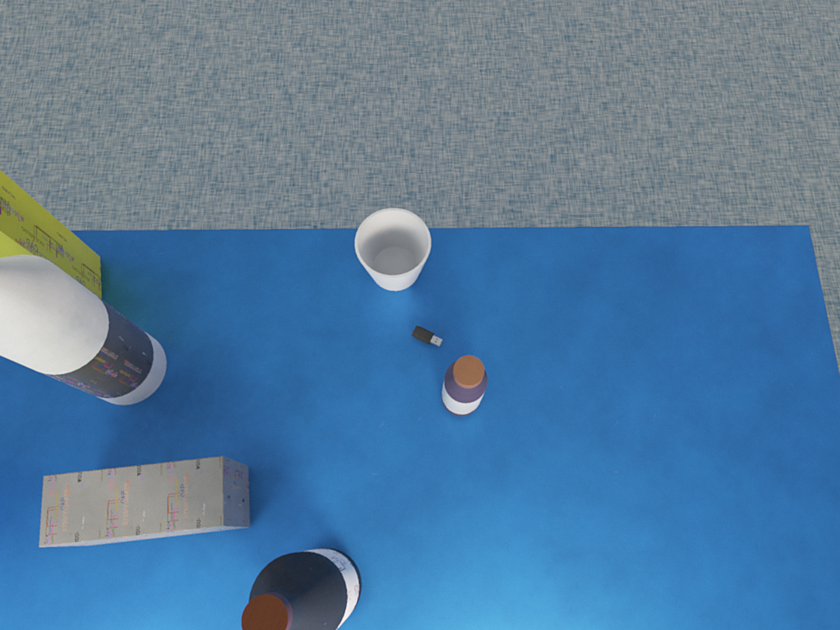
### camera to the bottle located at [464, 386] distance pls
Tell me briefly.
The camera is 25.7 inches from the bottle located at [464, 386].

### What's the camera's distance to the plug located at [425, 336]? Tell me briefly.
I'd say 31.1 inches.

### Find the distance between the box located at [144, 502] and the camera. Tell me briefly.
Somewhere near 25.3 inches.

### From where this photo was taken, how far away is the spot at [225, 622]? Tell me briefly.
Approximately 27.7 inches.

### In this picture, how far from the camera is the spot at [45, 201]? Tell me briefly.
65.3 inches or so.

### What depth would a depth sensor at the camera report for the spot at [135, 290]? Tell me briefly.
32.2 inches or so.

